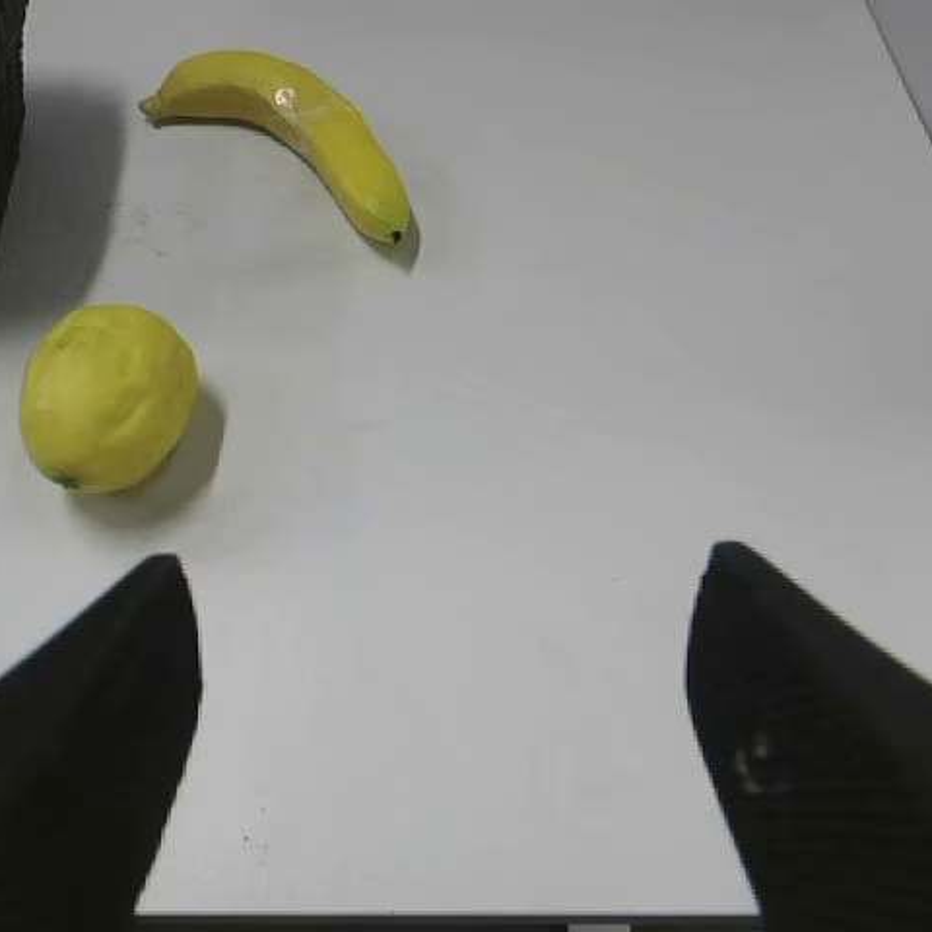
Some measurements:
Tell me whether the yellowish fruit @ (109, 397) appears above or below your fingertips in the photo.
Above.
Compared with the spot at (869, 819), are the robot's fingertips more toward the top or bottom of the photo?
Top.
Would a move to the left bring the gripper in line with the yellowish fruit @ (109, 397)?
Yes.
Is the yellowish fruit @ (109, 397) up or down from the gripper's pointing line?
Down.
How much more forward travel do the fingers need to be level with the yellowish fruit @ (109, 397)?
About 10.0 in.
